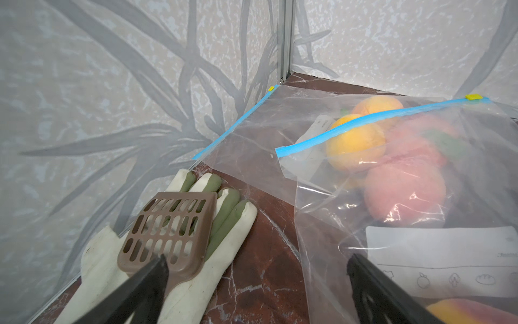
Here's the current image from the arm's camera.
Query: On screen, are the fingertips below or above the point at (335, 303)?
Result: The fingertips appear above the point at (335, 303) in the picture.
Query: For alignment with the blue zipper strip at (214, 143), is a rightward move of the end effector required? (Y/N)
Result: N.
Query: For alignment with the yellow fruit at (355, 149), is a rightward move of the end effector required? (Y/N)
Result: Y.
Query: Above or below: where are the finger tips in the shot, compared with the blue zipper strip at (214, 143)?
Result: The finger tips appear below the blue zipper strip at (214, 143) in the shot.
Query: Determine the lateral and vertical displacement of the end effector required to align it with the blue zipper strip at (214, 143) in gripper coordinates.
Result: The gripper should go 79 mm left and 36 mm down.
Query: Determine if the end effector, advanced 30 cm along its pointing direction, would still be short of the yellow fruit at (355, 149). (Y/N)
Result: N.
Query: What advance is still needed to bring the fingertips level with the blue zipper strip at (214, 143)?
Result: Estimated 249 mm.
